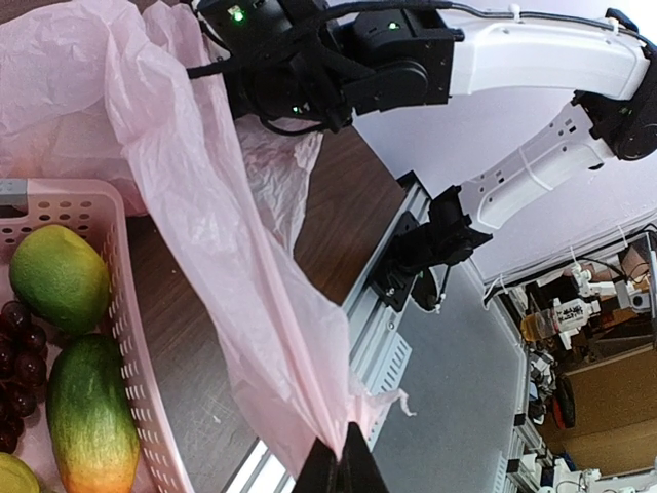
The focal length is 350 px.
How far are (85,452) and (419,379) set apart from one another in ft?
1.345

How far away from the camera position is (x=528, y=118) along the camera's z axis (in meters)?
0.506

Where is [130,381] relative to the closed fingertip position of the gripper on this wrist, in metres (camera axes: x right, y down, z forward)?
(-0.135, 0.028, 0.094)

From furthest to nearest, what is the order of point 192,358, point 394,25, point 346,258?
point 346,258 → point 192,358 → point 394,25

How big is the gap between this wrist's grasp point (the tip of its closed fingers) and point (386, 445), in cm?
32.7

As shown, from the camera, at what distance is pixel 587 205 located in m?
0.537

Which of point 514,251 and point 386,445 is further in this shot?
point 514,251

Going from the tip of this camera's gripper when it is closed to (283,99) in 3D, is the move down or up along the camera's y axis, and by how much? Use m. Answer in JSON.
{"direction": "up", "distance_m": 0.155}

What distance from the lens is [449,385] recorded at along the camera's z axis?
19.51 inches

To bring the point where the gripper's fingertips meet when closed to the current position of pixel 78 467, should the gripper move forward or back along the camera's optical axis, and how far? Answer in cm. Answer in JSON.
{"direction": "forward", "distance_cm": 4.2}

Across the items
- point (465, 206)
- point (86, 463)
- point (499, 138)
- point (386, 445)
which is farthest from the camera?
point (499, 138)

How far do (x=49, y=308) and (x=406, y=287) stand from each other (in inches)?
17.07

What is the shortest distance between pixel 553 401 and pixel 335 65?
2.428 metres

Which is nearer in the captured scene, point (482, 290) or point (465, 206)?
point (465, 206)

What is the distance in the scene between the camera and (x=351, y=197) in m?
0.502

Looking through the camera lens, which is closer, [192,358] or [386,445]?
[192,358]

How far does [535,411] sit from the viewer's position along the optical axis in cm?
101.2

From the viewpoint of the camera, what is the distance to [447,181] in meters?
0.647

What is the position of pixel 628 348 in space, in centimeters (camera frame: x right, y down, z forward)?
(243.5, 76.6, 210.7)

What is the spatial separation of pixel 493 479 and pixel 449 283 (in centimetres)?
37.9

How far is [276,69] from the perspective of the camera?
0.189 metres

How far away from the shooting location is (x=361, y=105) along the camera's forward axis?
21.2 centimetres

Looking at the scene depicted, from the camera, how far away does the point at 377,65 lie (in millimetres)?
192

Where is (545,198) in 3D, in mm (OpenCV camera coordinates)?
(396, -110, 570)

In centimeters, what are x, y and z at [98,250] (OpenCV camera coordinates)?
(-18.4, -0.5, 22.2)

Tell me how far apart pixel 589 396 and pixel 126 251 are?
9.579ft

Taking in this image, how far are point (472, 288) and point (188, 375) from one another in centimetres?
58.9
